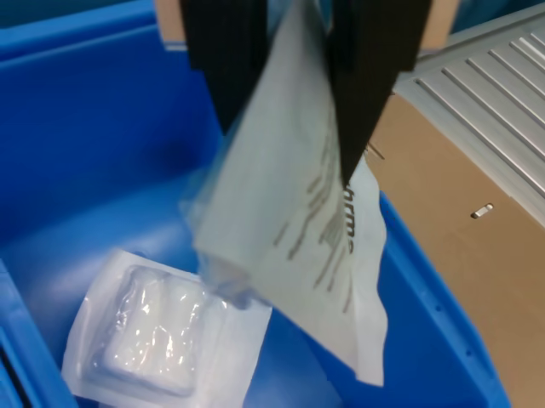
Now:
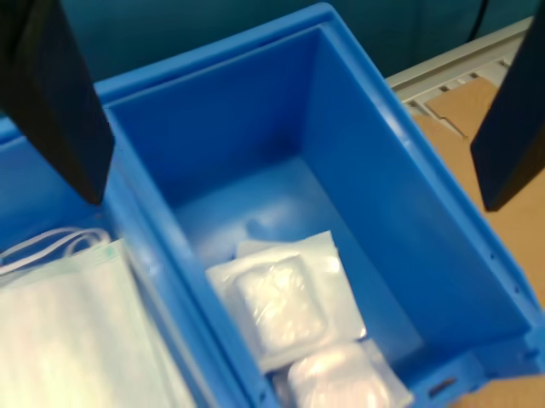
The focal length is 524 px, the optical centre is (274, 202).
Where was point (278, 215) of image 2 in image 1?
[167, 244]
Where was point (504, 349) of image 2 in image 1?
out of view
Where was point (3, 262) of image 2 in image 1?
out of view
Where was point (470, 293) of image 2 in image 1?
[406, 351]
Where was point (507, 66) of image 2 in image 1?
[422, 84]
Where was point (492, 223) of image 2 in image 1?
hidden
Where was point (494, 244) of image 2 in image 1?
[440, 292]
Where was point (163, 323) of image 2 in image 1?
out of view
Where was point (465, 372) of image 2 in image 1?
out of view
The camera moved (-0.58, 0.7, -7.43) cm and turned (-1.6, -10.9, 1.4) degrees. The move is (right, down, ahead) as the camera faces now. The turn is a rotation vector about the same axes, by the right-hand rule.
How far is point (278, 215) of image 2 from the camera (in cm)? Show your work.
In image 1: (167, 244)
Lens distortion: small
Corrected for the turn = (167, 244) rotated by (1.6, 10.9, -1.4) degrees = (269, 230)
Disparity in y = 230 - 215 = 15 px
Pixels from centre = 230 - 202 = 28 px
Depth = (focal length · move down - pixels from centre · move ahead) / disparity = (524 · 0.7 - 28 · (-7.43)) / 15 = (366.8 - (-208.04)) / 15 = 574.84 / 15 = 38.3 cm
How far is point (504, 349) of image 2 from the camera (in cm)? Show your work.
In image 1: out of view, so can't triangulate
Depth by eye ≈ 28.3 cm
